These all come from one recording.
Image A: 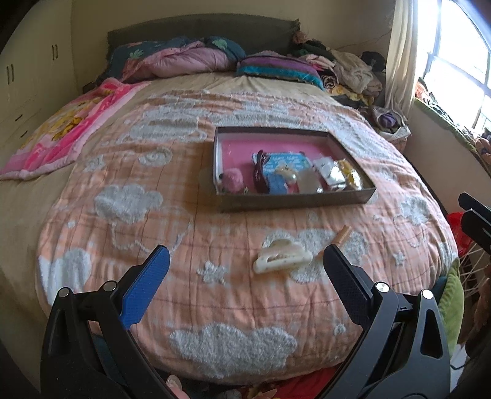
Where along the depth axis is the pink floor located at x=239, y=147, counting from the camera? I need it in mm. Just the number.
421
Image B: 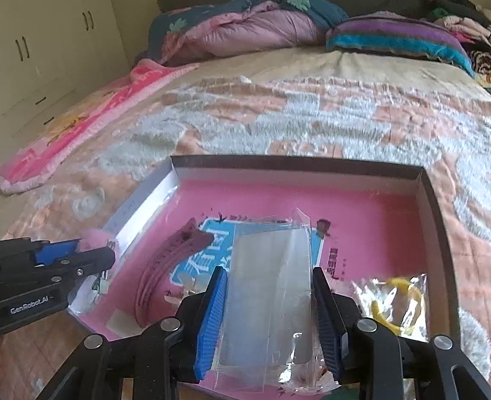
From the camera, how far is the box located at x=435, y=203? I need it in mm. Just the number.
182
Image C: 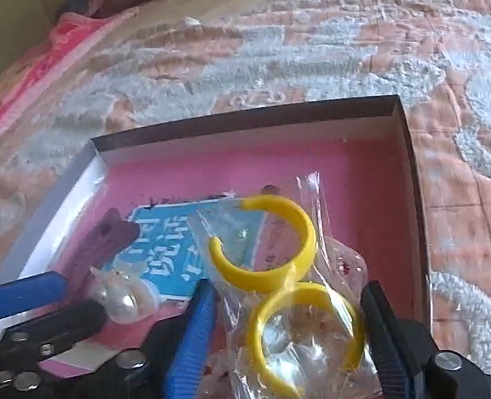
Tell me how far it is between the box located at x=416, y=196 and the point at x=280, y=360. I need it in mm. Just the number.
123
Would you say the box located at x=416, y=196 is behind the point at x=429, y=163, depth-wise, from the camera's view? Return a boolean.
false
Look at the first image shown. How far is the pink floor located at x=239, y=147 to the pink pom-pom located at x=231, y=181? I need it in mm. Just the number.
149
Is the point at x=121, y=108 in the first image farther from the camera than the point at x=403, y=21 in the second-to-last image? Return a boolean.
false
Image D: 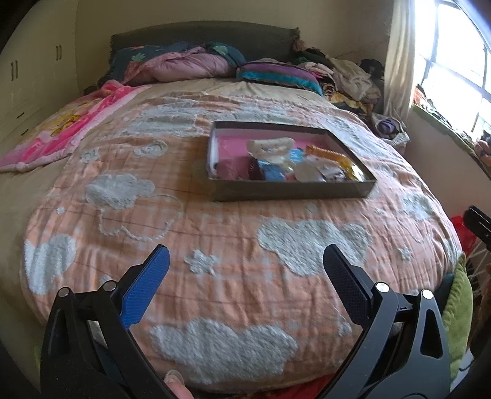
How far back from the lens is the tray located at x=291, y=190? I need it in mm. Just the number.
274
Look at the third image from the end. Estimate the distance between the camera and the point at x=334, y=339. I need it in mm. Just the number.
69
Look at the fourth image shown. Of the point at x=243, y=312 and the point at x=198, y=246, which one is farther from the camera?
point at x=198, y=246
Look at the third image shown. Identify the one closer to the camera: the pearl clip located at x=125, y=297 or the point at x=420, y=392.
point at x=420, y=392
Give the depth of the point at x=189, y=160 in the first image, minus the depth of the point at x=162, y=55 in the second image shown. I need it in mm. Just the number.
-770
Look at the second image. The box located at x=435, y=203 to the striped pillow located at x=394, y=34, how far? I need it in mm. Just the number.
950
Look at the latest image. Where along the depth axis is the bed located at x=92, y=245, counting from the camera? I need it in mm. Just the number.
190
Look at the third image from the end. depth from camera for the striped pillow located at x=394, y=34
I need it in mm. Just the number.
745
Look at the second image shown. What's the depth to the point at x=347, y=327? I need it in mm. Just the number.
71
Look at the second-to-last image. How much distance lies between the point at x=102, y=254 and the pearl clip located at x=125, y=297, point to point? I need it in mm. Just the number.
61
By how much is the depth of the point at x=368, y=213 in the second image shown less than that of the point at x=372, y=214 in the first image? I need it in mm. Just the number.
76
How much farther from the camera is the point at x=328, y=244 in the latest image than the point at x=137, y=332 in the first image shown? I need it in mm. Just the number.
79
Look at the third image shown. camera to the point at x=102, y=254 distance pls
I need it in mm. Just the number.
255
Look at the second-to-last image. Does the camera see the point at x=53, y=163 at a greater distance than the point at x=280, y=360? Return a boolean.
true
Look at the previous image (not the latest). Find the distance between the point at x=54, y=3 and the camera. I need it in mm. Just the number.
2279
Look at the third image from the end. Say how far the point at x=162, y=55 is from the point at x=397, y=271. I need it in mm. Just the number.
1361
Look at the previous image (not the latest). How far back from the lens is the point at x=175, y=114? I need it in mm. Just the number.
407
